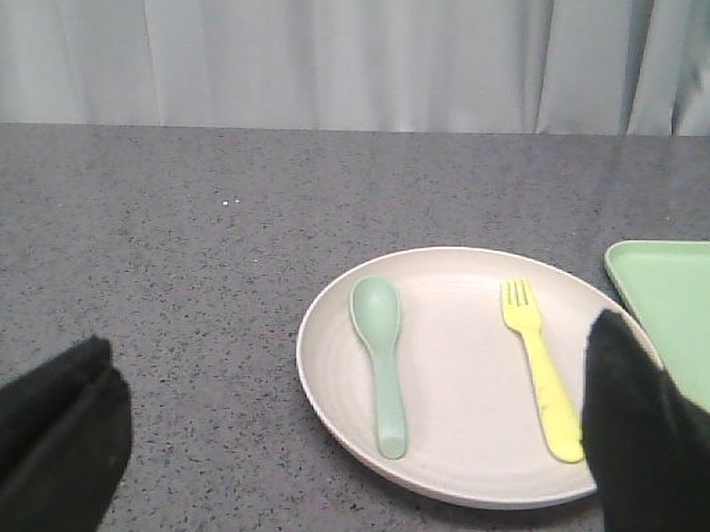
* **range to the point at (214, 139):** 29.1 inches.
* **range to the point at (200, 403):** 16.0 inches.
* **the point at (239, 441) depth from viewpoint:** 15.0 inches.
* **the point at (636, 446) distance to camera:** 3.4 inches.
